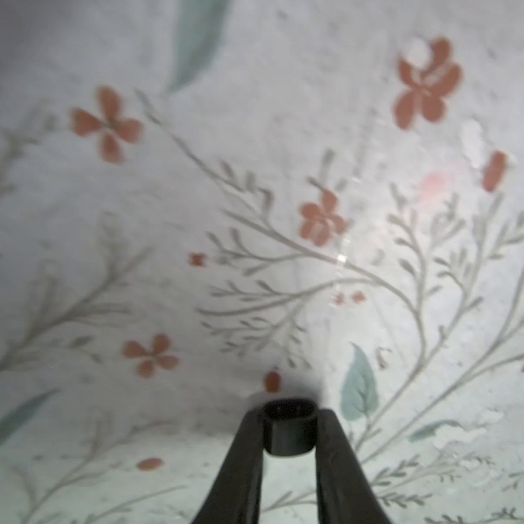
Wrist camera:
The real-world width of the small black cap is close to 1.6 centimetres.
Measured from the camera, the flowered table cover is 7.0 centimetres away.
